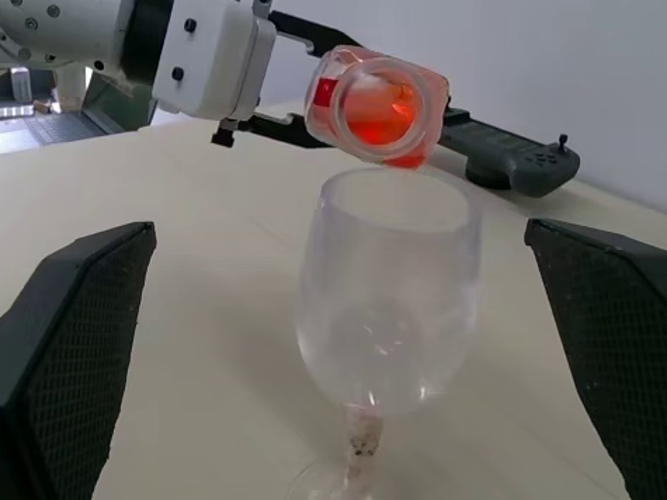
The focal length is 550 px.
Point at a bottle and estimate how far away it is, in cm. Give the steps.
Position in the image: (375, 106)
Edges: (309, 88), (441, 127)
Apparent span = sqrt((441 - 309)^2 + (127 - 88)^2) = 138 px
Real span ≈ 5.7 cm
Depth = focal length * real span / apparent span = 550 * 5.7 / 138 = 22.7 cm
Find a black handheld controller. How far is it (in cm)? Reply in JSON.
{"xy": [507, 159], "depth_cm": 58.3}
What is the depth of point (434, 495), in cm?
27.9
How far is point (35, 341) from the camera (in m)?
0.06
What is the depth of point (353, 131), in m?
0.23
